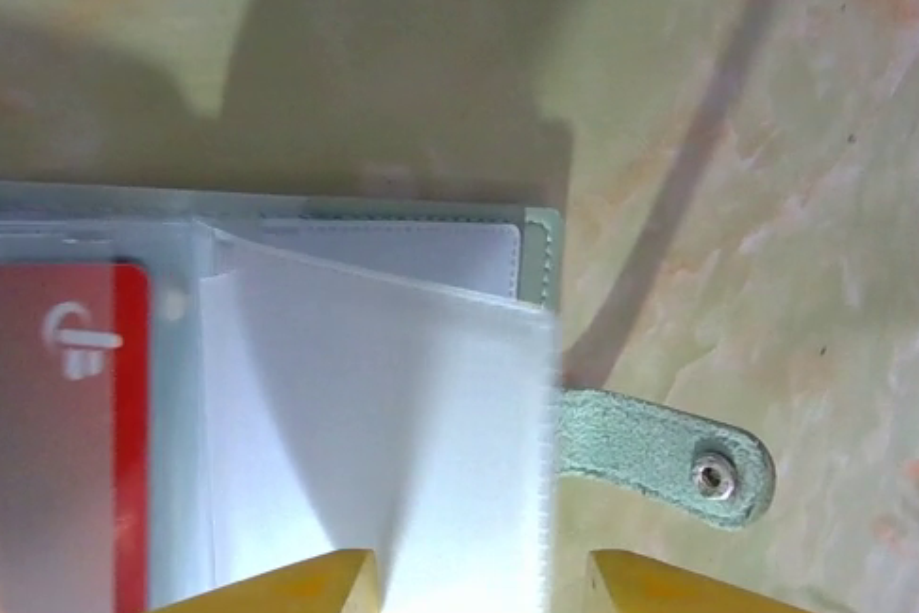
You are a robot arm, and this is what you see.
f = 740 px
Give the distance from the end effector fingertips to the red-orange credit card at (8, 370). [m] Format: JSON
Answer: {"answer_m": 0.063}
